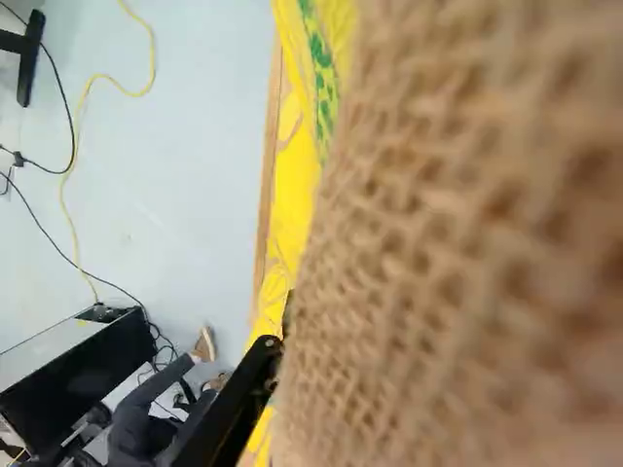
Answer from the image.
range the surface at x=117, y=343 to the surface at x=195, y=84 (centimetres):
148.4
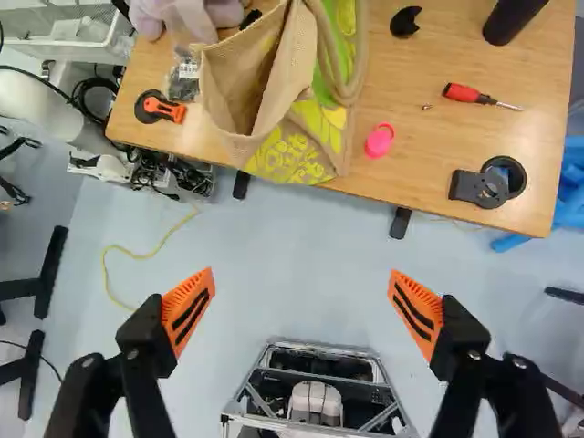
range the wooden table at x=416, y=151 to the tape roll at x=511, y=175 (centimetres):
20.0
